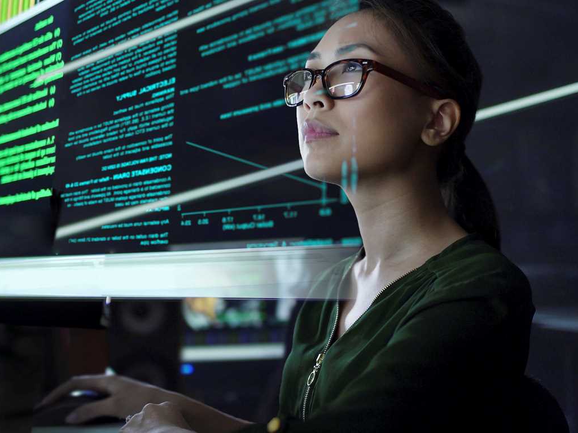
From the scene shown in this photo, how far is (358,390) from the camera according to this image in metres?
0.36

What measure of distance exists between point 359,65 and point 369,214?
15cm

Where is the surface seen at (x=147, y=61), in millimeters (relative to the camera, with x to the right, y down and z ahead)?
(-210, -230, 797)

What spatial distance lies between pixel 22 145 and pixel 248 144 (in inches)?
21.5

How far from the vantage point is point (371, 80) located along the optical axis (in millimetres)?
523

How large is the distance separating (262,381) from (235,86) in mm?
370

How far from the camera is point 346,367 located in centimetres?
44

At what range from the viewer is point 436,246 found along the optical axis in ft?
1.71

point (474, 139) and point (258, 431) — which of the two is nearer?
point (258, 431)

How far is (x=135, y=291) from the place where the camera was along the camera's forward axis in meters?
0.75

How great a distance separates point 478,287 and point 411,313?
2.0 inches

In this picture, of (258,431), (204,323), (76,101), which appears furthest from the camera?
(76,101)

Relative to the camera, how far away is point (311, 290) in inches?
24.1

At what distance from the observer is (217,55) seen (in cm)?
71

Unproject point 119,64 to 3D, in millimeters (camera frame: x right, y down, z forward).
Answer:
(-267, -239, 841)

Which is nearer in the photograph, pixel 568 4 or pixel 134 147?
pixel 568 4

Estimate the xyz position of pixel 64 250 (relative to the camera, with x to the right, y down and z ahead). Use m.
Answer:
(-0.37, 0.05, 0.87)

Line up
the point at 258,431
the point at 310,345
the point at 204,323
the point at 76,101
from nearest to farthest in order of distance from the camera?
the point at 258,431
the point at 310,345
the point at 204,323
the point at 76,101

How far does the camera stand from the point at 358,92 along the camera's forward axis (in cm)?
52

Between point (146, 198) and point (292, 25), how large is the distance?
317mm

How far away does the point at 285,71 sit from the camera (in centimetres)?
63

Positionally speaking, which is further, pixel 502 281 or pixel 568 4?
pixel 568 4

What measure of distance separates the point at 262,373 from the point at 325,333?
0.15 metres
